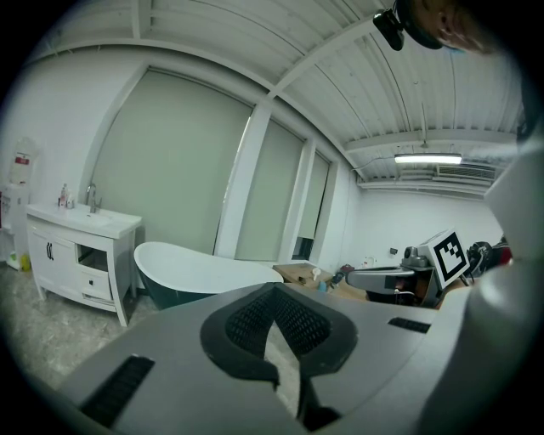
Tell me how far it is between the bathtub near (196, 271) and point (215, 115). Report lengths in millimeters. approximately 1712 mm
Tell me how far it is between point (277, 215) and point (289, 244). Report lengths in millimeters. approximately 468 mm
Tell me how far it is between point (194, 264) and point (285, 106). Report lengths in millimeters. approximately 2287 mm
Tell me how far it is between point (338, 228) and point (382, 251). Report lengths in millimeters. approximately 1296 mm
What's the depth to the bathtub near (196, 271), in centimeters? approximately 107.7 cm
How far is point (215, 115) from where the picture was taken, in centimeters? approximately 119.4 cm
